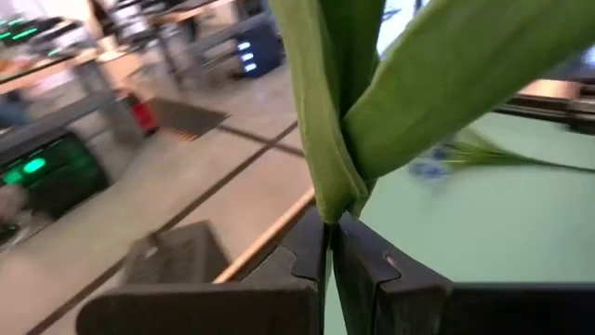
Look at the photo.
Input: Farther one, the surface at 279,60 or the surface at 243,234? Use a full sentence.
Output: Given the surface at 279,60 and the surface at 243,234, the farther one from the lens is the surface at 279,60.
Input: Farther one, the surface at 170,35 or the surface at 80,181? Use a full sentence.
Output: Given the surface at 170,35 and the surface at 80,181, the farther one from the lens is the surface at 170,35.
Input: Farther one, the surface at 220,42 or the surface at 484,265? Use a full sentence.
Output: Given the surface at 220,42 and the surface at 484,265, the farther one from the lens is the surface at 220,42.
Input: what depth is the surface at 168,233 at
Tell me briefly.
Output: The depth at the surface at 168,233 is 0.94 m.
